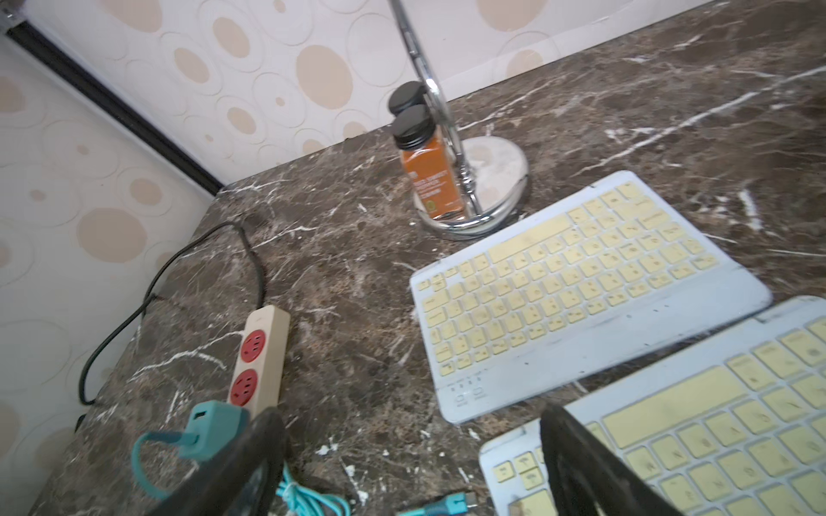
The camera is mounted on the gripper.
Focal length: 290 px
Question: If a printed copy of the photo were rotated by 180 degrees twice, where would the power strip located at x=259, y=362 be, left or right? Answer in JSON.
Answer: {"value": "left"}

Question: Quick one, camera's view: which side of the power strip located at x=259, y=362 is closer to the gripper, left or right? Answer in JSON.
Answer: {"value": "right"}

